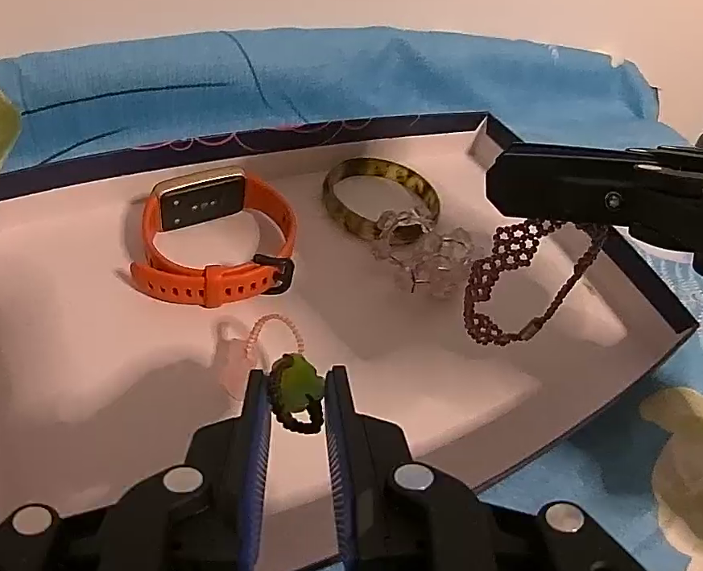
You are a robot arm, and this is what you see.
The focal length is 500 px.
What's the spatial distance between the point at [49, 347] and the point at [498, 311]? Answer in centimetres. Round it. Just the number.
Answer:
19
Distance between the point at [634, 213] and the point at [199, 289] please
Answer in centimetres. Round it. Just the number.
Answer:
15
How far does the point at [454, 457] lie from the point of view of this shot? Answer in centimetres. Round it. Just the number.
Answer:
17
How far is the point at [49, 347] from where the picture was taken? Answer in centimetres. Round it. Just the number.
Answer:
16
How much distance separates the camera from the point at [393, 539]? Answer in centimetres. Round it. Just the number.
Answer:
7
